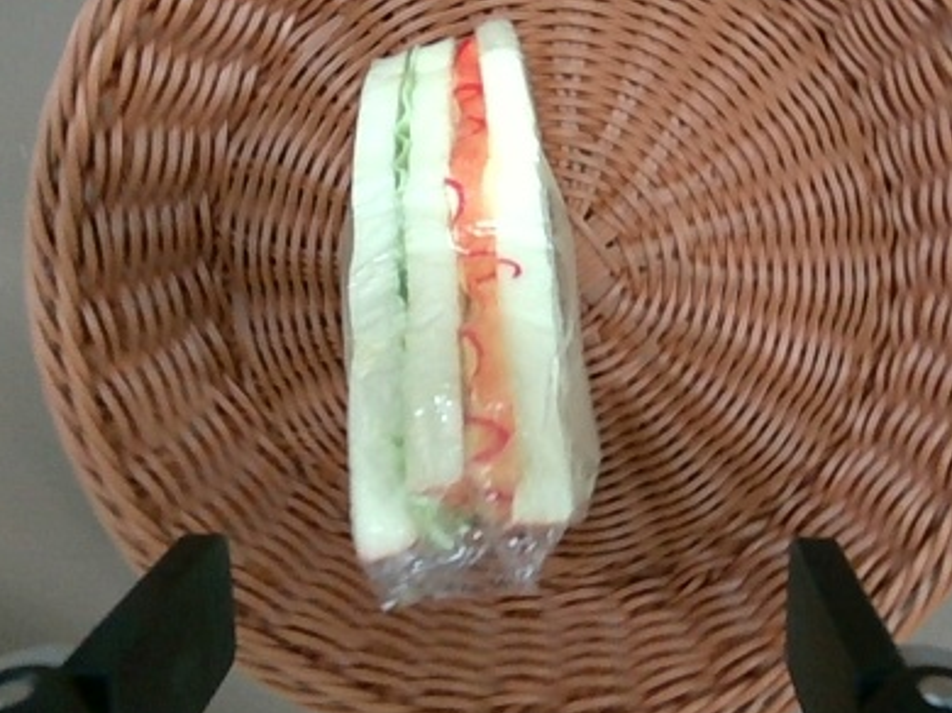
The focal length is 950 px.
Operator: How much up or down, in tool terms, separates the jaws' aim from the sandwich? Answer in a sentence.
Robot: Seen from the wrist camera, the sandwich sits off the gripper axis vertically, at 1.1 in up.
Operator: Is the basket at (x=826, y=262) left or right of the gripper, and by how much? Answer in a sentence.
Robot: To line the gripper up with the basket, it needs to move 3.5 in to the right.
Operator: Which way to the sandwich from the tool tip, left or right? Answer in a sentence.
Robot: Horizontally, the sandwich is offset from the gripper to the left.
